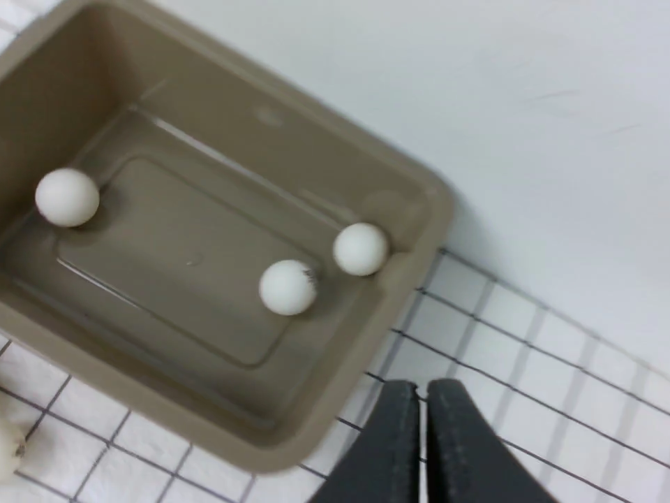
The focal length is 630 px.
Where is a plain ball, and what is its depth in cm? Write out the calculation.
Pixel: (65, 187)
Edges: (46, 219), (88, 176)
Apparent size = sqrt((88 - 46)^2 + (219 - 176)^2) = 60 px
Real size ≈ 3.9 cm
Depth = focal length * real size / apparent size = 630 * 3.9 / 60 = 41.0 cm
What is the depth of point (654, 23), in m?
0.27
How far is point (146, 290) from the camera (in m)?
0.45
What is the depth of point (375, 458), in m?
0.09
